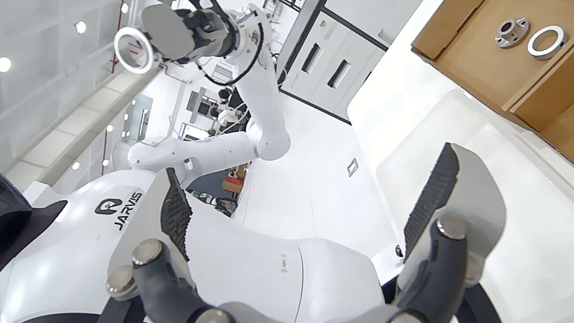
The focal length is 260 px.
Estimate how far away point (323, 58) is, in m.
0.969
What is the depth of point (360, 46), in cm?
96.7
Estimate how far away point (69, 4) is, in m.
4.159
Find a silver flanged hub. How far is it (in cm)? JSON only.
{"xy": [514, 30], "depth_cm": 41.3}
